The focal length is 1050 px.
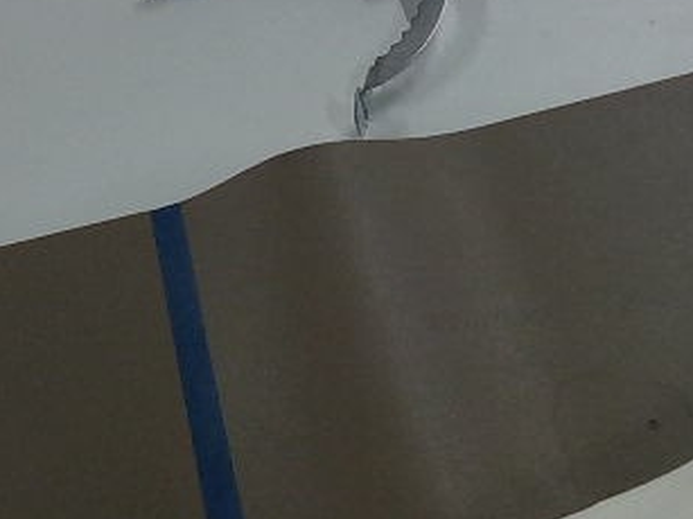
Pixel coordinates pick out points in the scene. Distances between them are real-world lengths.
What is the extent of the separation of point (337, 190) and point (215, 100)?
0.623ft

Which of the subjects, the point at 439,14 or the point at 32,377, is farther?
the point at 439,14

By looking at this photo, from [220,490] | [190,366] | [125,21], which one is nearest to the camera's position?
[220,490]

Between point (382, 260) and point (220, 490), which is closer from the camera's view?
point (220, 490)

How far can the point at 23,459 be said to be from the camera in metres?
0.30

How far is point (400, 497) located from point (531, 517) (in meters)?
0.04

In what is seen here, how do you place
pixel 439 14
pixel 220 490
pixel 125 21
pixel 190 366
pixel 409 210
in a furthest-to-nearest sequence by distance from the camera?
pixel 125 21, pixel 439 14, pixel 409 210, pixel 190 366, pixel 220 490

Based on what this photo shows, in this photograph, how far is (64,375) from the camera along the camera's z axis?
0.32 m

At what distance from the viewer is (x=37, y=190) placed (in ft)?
1.61

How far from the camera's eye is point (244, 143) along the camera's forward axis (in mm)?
494

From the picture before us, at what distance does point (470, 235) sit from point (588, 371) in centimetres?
5.8

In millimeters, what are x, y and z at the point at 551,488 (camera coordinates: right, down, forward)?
(56, 62, 281)

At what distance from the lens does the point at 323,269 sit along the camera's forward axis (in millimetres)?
324

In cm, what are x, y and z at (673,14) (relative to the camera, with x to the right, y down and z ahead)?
(15.9, -11.9, 51.0)

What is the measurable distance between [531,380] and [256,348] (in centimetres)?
8.2

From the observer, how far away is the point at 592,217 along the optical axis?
326mm

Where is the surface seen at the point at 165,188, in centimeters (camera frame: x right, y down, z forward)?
(-8.2, -3.2, 48.4)

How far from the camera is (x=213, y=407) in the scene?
0.996 feet

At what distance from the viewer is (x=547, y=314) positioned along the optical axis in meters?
0.31

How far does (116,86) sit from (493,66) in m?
0.18

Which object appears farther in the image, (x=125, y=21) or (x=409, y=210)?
(x=125, y=21)

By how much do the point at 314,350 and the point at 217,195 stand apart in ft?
0.22

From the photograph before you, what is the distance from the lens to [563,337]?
0.999 ft
